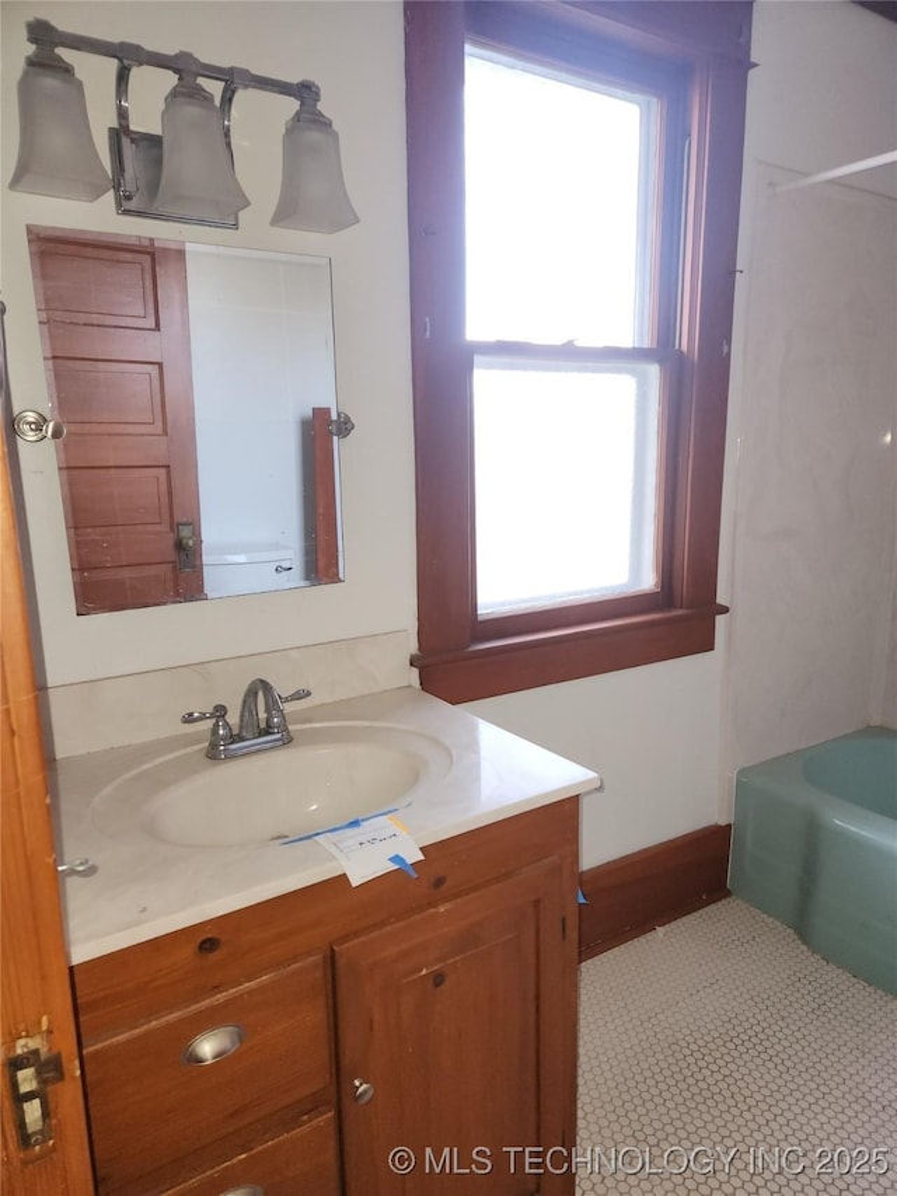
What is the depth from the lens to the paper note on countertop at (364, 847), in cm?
92.7
